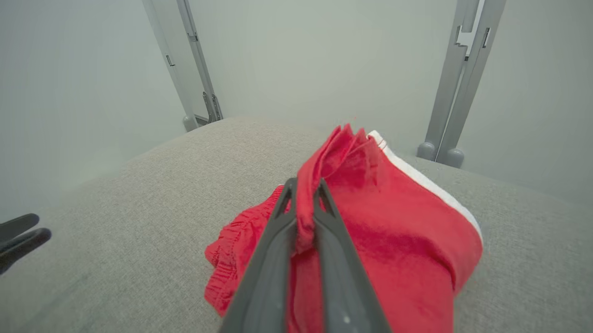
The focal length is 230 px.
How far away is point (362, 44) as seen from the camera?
0.571 m

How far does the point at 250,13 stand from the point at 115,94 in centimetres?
49.5

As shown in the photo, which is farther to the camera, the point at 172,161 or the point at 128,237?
the point at 172,161

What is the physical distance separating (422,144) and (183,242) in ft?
1.931

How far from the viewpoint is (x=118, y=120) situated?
27.96 inches

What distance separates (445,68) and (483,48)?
7.2cm

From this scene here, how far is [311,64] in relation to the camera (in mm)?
698

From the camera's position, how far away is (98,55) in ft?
2.043

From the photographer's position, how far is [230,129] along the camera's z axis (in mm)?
468

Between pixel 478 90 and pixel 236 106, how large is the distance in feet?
2.958

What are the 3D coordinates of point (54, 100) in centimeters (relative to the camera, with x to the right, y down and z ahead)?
(-64.5, -17.7, 58.1)

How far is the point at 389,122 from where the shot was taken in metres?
0.630

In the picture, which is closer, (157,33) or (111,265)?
(111,265)

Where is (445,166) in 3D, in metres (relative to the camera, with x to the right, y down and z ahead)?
(0.205, 0.001, 0.310)

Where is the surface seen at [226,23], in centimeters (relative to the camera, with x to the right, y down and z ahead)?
(-25.6, -52.9, 83.6)

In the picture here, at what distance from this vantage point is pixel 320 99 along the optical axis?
742 millimetres

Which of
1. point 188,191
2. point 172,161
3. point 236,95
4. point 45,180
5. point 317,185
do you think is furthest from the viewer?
point 236,95

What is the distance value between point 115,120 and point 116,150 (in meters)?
0.097

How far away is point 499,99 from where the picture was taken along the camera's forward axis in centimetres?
45.0

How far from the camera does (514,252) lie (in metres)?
0.186

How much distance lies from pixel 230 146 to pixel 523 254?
38.8 cm

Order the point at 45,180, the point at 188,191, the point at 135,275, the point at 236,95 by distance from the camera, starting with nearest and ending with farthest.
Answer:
the point at 135,275
the point at 188,191
the point at 45,180
the point at 236,95

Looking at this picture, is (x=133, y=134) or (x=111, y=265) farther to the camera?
(x=133, y=134)
